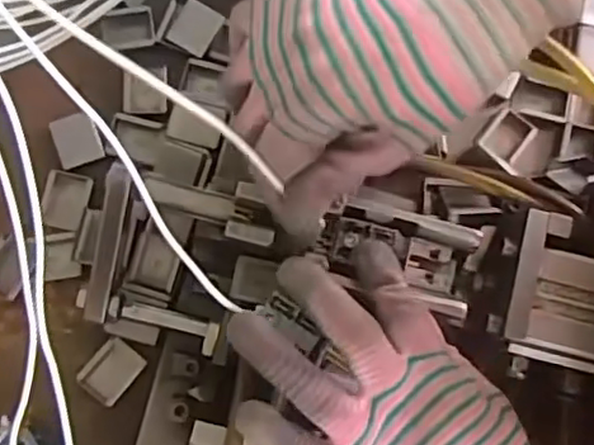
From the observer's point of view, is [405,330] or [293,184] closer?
[293,184]

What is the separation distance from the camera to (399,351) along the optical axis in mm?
321

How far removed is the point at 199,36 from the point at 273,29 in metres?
0.161

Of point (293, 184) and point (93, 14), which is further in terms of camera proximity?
point (93, 14)

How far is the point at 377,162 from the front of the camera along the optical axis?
29.0 centimetres

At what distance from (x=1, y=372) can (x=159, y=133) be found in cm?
16.5

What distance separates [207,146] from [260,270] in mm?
87

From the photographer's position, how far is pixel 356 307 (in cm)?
31.0

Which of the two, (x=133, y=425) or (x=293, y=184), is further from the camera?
(x=133, y=425)

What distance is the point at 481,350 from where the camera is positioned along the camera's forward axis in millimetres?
407

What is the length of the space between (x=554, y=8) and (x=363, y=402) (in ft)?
0.569

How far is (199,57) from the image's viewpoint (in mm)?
448

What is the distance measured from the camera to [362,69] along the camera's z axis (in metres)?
0.267

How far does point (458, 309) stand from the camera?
0.373 m

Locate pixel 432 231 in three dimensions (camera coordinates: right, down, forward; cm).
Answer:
(7.1, 0.5, 37.9)

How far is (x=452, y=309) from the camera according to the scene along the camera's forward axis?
0.371 meters

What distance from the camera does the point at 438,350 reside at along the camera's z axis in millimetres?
321

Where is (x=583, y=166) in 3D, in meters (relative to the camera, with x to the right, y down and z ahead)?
(0.174, -0.034, 0.441)

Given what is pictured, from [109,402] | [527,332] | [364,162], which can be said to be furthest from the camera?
[109,402]

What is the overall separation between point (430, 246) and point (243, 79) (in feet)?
0.459

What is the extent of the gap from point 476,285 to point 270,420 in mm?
160

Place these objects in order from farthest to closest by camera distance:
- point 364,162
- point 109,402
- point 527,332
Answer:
point 109,402, point 527,332, point 364,162

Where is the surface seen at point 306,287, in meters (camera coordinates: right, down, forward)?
(0.004, 0.029, 0.321)
